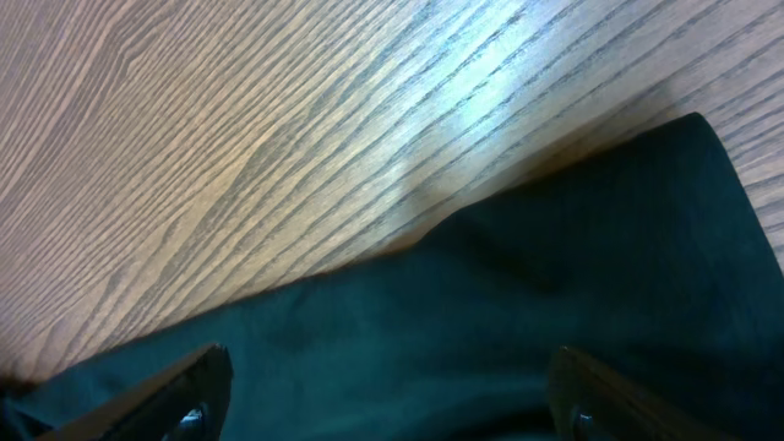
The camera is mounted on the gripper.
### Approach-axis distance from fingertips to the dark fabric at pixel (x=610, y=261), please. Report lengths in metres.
0.066 metres.

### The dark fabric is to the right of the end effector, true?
Yes.

